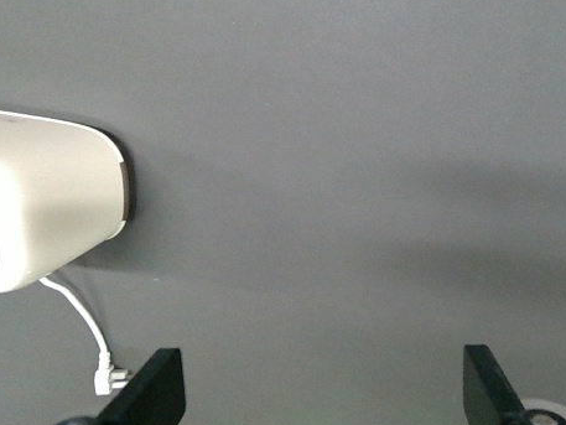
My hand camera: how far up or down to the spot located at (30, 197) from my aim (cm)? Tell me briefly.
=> That's 3.9 cm up, gripper frame.
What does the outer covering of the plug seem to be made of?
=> Plastic
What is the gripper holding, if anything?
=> Nothing
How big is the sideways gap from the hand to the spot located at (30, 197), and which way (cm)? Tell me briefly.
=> Maybe 27.0 cm left.
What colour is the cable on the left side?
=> White
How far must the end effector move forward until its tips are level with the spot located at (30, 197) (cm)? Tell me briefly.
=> Still 24.9 cm.
